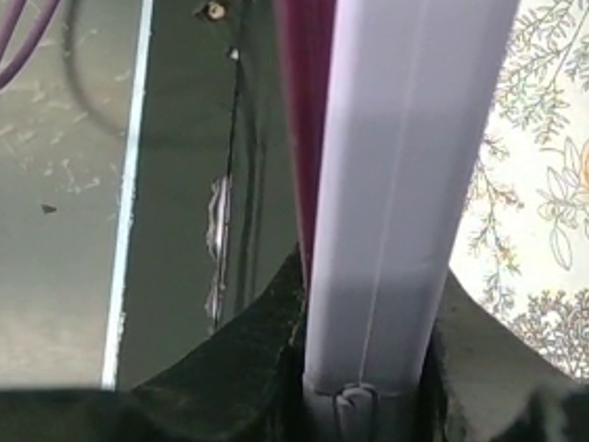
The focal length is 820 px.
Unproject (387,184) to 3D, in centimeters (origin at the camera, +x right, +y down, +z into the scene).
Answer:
(0.7, -0.3, 6.2)

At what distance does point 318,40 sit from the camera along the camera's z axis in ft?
0.192

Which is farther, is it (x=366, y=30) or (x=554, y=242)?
(x=554, y=242)

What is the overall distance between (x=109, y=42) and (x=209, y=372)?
17.37 inches

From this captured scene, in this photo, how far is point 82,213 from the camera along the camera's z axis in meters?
0.491

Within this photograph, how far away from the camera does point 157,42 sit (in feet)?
1.579

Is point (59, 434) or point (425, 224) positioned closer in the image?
point (59, 434)

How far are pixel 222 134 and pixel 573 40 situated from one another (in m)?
0.195

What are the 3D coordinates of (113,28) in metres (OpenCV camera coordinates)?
(-0.109, -0.117, 0.497)

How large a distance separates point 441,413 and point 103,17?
472 millimetres

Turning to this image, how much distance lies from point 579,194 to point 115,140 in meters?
0.264

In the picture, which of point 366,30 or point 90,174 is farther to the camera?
point 90,174

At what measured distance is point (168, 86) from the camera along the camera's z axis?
0.476 metres

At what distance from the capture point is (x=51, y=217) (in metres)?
0.499

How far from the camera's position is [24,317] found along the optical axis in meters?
0.499

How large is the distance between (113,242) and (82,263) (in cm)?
2.3

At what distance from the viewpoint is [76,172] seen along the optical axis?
0.496 m

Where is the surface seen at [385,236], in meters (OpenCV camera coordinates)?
(0.007, 0.001, 0.067)

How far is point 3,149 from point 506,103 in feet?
1.014

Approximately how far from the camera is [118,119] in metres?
0.488

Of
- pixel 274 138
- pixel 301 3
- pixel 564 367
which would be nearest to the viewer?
pixel 301 3

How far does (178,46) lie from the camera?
1.559ft

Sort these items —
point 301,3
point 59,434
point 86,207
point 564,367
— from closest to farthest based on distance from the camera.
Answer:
point 59,434 < point 301,3 < point 564,367 < point 86,207
